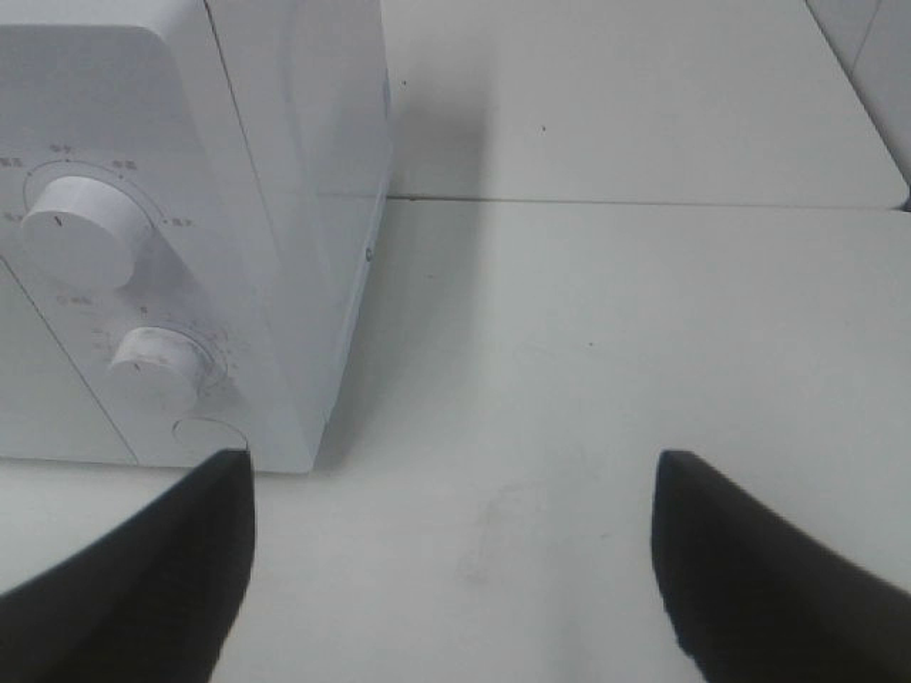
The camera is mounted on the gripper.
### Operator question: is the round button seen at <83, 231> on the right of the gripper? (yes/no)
no

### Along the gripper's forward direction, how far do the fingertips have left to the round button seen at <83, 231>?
approx. 127mm

